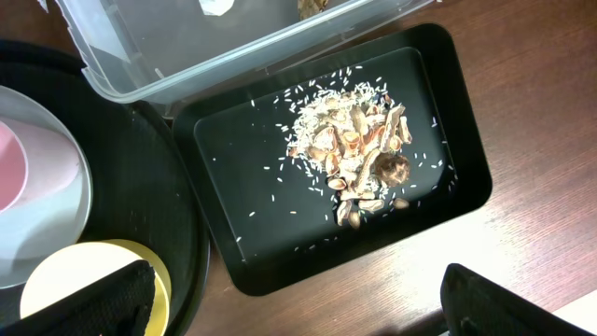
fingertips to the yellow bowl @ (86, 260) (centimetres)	24.7
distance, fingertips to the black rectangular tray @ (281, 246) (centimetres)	23.0
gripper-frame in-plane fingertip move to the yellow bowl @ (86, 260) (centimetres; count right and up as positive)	[-18.1, -10.9]
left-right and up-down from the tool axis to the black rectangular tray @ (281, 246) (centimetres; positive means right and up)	[-1.7, -13.7]
